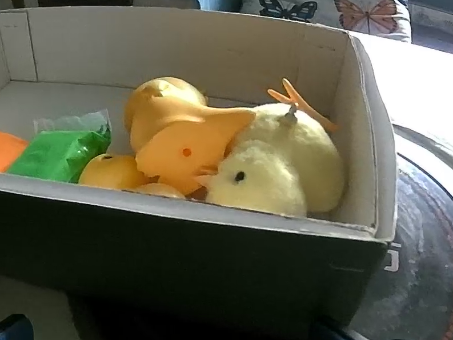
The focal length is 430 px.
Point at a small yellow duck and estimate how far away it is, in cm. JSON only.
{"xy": [110, 172], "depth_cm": 19.6}
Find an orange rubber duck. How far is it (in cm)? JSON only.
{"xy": [181, 132], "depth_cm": 18.7}
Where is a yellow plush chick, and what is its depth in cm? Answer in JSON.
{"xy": [278, 169], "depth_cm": 17.5}
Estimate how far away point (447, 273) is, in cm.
18.9
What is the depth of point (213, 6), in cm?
119.0
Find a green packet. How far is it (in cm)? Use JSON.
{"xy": [59, 155], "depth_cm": 21.3}
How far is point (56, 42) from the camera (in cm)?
30.8
